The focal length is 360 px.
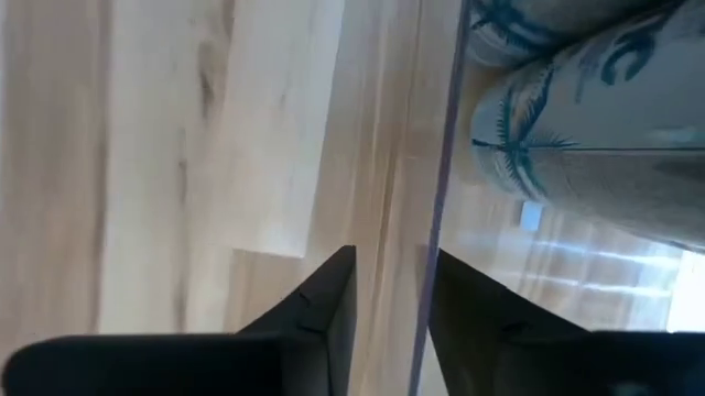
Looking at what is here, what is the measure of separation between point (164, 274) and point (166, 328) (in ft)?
0.085

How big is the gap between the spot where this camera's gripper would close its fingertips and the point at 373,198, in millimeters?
56

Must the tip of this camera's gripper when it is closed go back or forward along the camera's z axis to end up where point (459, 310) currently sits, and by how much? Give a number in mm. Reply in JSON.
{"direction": "back", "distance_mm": 34}

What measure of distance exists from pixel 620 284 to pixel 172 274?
214mm

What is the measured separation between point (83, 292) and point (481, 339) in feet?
0.570

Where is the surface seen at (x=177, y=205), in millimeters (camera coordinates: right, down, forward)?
(-80, 3, 156)

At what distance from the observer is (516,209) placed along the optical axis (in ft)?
0.549

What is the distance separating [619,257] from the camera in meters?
0.174

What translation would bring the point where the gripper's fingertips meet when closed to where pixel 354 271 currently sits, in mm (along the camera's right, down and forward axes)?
(-12, -1, -21)

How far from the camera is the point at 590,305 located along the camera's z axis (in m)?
0.176

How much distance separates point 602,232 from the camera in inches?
6.76

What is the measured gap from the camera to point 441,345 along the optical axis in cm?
8.7

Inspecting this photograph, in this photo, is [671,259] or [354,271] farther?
[671,259]

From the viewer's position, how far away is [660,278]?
177 mm

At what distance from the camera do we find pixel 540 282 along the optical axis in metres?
0.173

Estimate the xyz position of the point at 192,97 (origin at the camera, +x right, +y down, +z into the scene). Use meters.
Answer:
(-0.071, -0.043, 0.151)

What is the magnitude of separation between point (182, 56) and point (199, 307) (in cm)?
11.0

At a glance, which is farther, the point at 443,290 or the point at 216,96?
the point at 216,96

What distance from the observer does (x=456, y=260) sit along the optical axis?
0.307 ft

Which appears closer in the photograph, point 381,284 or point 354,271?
point 354,271

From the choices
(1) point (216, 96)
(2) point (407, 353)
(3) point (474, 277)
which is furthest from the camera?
(2) point (407, 353)

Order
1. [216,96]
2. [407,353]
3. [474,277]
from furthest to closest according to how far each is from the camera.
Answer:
[407,353] > [216,96] > [474,277]

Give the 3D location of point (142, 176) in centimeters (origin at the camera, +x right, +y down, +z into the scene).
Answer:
(-9.4, -1.0, 15.4)

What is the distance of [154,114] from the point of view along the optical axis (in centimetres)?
15.1

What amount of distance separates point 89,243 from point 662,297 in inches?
10.77

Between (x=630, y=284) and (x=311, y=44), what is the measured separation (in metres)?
0.191

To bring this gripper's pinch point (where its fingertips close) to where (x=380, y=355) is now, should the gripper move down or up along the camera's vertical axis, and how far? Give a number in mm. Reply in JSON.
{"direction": "down", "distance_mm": 57}
